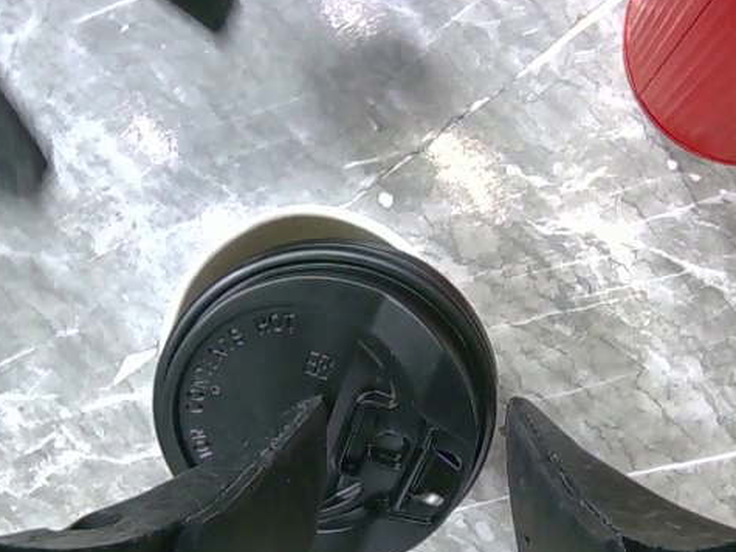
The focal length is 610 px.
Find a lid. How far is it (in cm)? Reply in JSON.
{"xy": [352, 323], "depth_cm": 14.3}
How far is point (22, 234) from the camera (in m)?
0.283
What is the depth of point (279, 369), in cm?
14.7
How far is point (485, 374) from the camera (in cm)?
15.5
